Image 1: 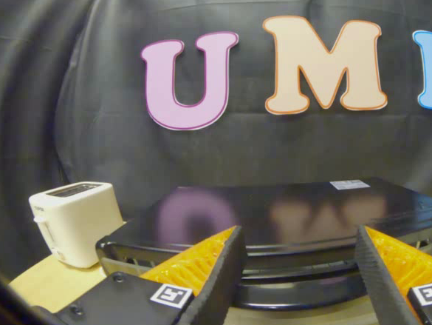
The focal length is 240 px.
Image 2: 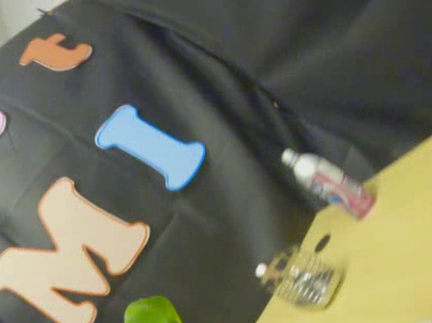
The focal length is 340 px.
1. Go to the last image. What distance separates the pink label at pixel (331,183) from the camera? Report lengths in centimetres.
58.2 centimeters
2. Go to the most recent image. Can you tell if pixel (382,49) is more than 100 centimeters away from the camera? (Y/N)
N
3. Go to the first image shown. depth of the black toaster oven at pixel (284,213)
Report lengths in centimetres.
22.7 centimeters
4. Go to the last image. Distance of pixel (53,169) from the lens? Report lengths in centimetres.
83.5 centimeters
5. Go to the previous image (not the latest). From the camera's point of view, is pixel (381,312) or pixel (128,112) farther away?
Pixel (128,112)
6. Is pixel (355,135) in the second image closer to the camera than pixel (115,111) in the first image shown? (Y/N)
N
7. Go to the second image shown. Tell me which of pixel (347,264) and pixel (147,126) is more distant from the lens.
Pixel (147,126)
